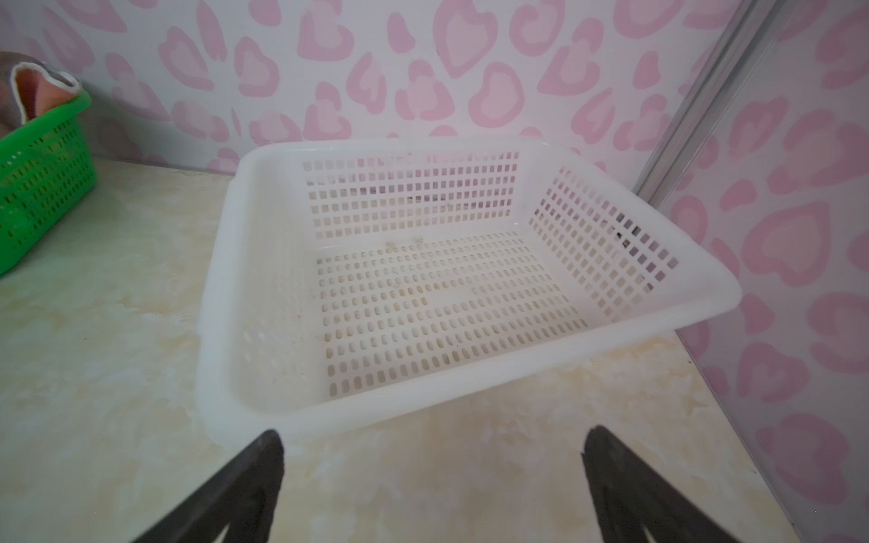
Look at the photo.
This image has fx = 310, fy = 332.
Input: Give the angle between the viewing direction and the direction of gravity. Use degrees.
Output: 46
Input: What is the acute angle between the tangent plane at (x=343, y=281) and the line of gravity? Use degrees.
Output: 89
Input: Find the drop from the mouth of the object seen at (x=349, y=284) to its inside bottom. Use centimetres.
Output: 10.1
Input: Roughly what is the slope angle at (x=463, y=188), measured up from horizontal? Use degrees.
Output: 74
